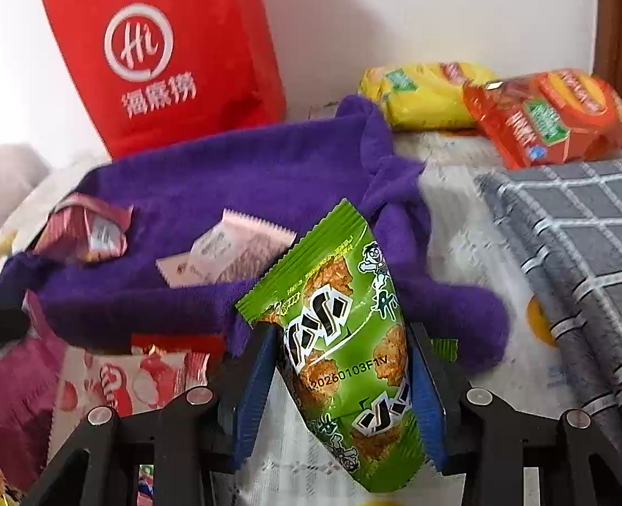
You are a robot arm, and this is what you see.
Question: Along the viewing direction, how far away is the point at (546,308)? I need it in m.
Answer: 0.140 m from the camera.

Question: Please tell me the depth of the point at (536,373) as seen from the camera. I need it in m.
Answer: Its depth is about 0.124 m.

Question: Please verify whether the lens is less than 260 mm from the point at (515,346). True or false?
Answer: true

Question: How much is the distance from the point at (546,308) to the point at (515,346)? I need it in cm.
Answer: 2.6 cm or so.

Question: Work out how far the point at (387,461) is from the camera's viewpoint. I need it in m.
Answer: I'd say 0.094 m.

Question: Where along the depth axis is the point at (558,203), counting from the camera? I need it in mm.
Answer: It's about 161 mm away.

